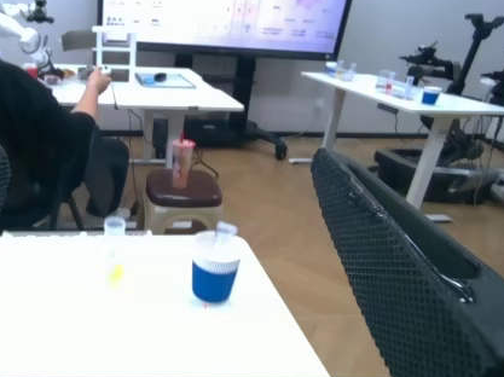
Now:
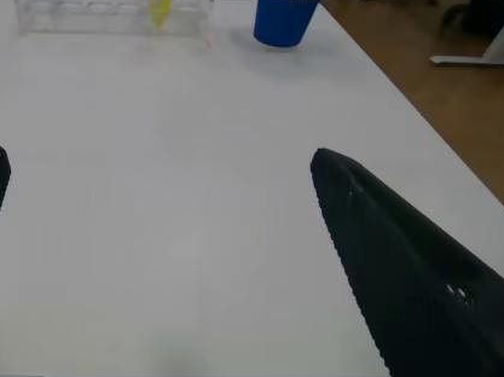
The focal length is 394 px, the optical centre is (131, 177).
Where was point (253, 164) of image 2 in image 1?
out of view
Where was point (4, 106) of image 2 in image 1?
out of view
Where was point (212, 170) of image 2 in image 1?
out of view
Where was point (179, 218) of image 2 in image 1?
out of view
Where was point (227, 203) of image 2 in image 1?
out of view
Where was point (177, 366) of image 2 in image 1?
out of view
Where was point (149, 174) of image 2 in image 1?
out of view
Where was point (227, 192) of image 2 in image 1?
out of view
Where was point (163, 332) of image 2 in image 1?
out of view
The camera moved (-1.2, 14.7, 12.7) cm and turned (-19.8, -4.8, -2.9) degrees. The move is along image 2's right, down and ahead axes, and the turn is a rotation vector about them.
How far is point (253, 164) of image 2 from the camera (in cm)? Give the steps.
Same point in image 1: out of view, so can't triangulate
Estimated depth ~ 33.3 cm
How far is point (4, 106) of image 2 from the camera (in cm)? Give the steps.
Same point in image 1: out of view, so can't triangulate
Estimated depth ~ 38.3 cm
